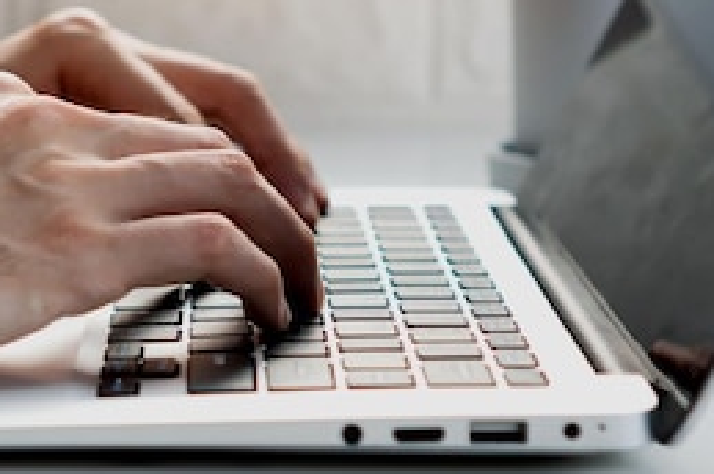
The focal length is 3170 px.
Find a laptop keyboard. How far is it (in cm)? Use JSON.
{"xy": [357, 329], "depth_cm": 75.3}
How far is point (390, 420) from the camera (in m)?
0.681
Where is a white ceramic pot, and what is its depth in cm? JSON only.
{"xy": [555, 37], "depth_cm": 101.2}
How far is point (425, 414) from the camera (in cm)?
68.3
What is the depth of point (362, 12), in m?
1.248
